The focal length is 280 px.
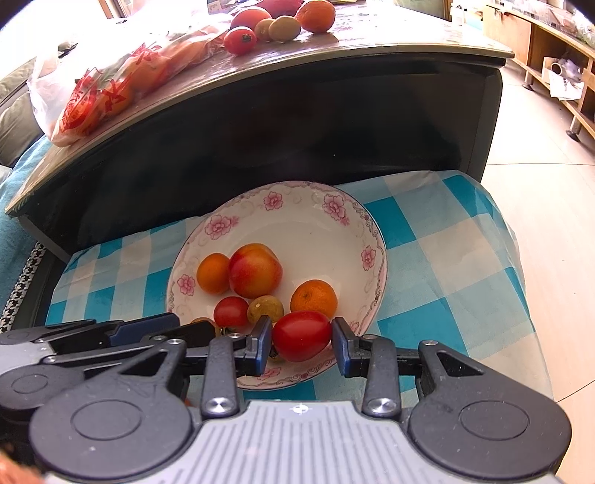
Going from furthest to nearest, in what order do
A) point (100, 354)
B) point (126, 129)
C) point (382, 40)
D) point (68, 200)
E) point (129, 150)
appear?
point (68, 200), point (129, 150), point (126, 129), point (382, 40), point (100, 354)

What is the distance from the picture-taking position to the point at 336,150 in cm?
24.1

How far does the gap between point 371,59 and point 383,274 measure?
154 mm

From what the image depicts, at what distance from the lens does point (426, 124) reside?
8.32 inches

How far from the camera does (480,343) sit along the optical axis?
159 mm

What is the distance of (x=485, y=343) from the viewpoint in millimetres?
158

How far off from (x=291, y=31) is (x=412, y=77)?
0.109 m

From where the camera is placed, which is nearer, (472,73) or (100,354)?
(100,354)

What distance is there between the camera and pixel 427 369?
0.072 m

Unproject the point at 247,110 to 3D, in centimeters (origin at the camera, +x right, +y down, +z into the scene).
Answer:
(-4.3, -12.1, 20.0)

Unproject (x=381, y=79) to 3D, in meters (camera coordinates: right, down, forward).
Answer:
(0.064, -0.139, 0.176)

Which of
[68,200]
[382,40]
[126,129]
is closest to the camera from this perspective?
[382,40]

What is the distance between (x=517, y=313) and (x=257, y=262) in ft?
0.660

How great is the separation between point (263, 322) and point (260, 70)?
165 millimetres

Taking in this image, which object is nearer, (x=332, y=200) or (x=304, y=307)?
(x=304, y=307)

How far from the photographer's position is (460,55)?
0.139 metres

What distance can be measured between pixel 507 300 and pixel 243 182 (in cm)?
26.2

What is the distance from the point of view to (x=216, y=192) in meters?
0.278

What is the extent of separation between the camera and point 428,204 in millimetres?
235

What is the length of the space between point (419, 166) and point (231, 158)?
0.615ft

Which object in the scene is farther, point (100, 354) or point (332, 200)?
point (332, 200)

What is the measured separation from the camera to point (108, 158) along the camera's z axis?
21.7 cm

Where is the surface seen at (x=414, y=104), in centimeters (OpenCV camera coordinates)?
(9.8, -13.1, 19.5)
